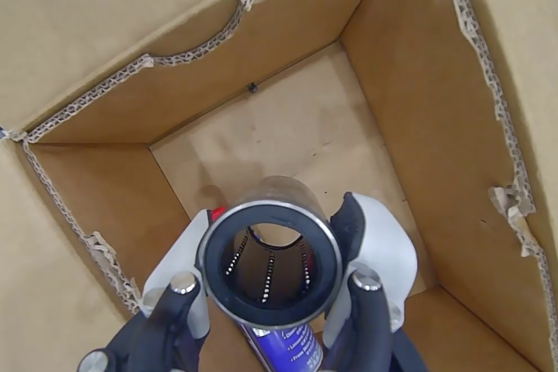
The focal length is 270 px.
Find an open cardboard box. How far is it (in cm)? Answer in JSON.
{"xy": [416, 153], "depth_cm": 22.3}
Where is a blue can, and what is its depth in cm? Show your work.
Pixel: (285, 350)
Edges: (258, 358), (309, 326)
Apparent size = sqrt((309 - 258)^2 + (358 - 326)^2) = 60 px
Physical size: about 6.3 cm
Distance from the camera = focal length * physical size / apparent size = 270 * 6.3 / 60 = 28.4 cm
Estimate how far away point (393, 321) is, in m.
0.082
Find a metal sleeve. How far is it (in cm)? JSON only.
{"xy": [271, 310], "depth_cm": 9.8}
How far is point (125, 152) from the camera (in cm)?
23.0
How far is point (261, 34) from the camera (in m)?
0.156
